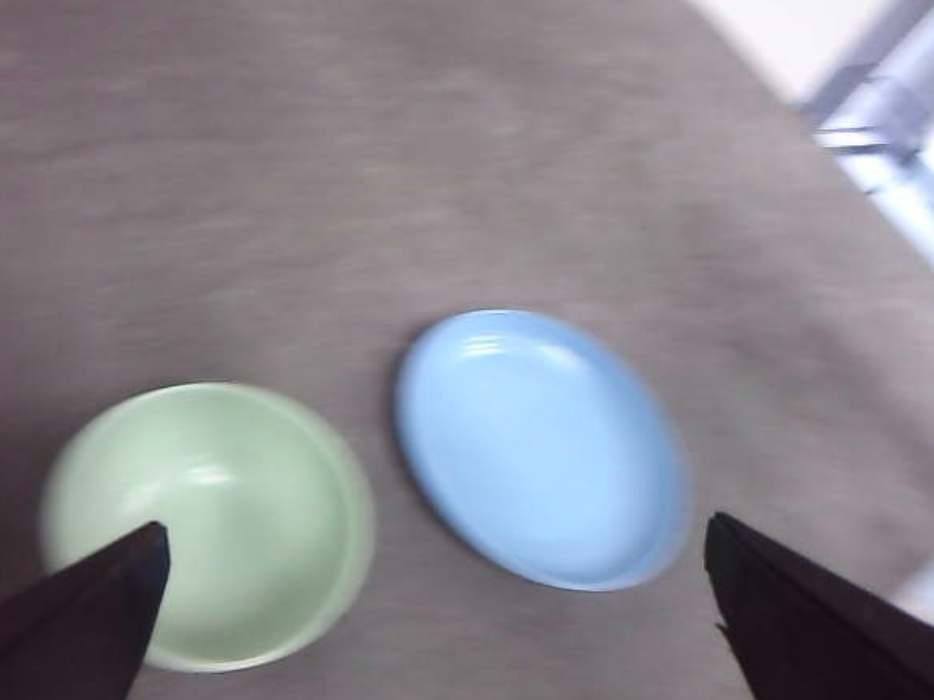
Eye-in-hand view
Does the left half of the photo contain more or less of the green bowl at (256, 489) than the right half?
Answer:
More
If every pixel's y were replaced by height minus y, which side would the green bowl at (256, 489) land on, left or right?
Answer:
Left
